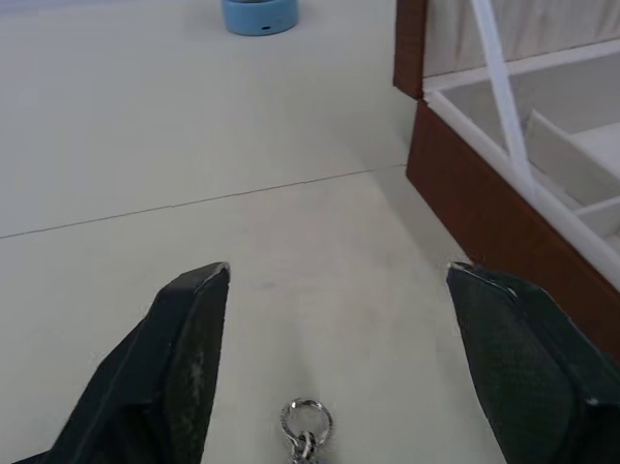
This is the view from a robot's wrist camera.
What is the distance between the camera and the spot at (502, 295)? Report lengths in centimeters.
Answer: 7.4 cm
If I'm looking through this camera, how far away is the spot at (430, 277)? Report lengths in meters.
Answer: 0.206 m
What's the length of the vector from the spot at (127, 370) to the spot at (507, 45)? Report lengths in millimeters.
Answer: 265 mm
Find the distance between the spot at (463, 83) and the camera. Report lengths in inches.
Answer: 8.9 in
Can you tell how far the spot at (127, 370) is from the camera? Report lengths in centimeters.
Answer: 5.8 cm
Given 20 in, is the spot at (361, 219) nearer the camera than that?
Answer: yes
